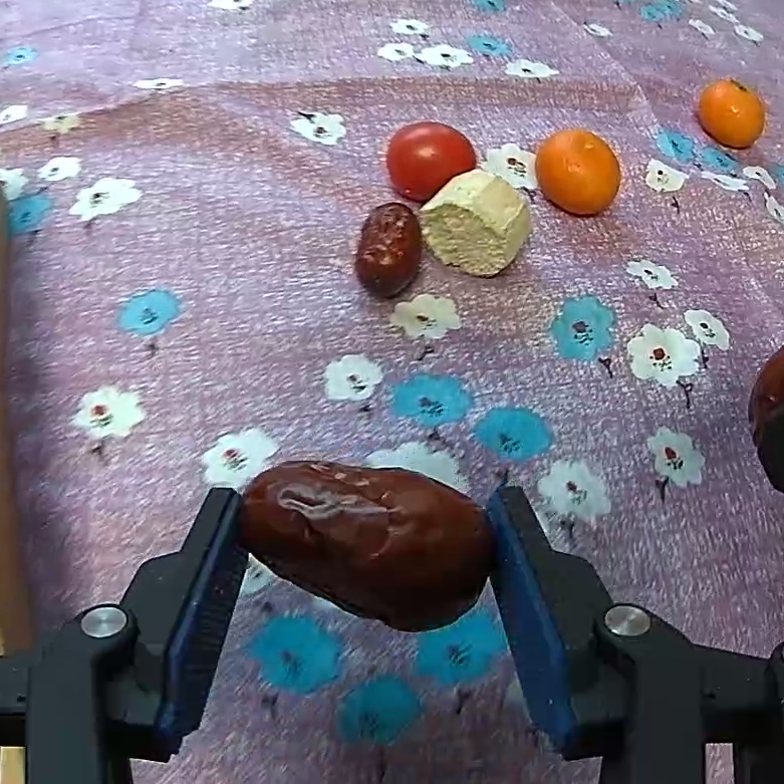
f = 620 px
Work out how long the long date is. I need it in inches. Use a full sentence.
Taking its longest dimension, the long date measures about 1.7 inches.

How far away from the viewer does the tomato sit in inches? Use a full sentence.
The camera is separated from the tomato by 7.3 inches.

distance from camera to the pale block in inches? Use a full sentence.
The camera sees the pale block at a depth of 6.8 inches.

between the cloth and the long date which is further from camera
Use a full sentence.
As for the cloth and the long date, the farther away is the cloth.

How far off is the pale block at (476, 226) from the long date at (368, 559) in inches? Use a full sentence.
The long date and the pale block sit about 4.3 inches from each other.

